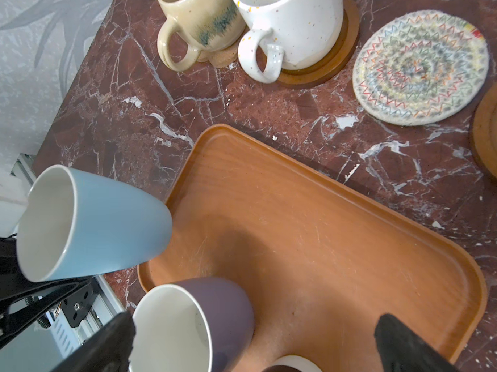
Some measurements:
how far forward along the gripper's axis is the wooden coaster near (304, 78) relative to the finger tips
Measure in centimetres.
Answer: 22.9 cm
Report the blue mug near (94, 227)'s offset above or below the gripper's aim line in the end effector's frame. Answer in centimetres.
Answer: 2.1 cm down
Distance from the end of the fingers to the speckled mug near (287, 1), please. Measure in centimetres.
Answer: 20.6 cm
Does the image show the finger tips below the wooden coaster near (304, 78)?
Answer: yes
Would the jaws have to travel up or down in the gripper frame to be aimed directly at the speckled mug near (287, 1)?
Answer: up
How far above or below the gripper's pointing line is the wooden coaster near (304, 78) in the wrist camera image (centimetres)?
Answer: 6.4 cm up
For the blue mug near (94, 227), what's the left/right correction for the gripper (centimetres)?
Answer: 11.3 cm left
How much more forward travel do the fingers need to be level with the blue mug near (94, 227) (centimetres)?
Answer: 8.8 cm
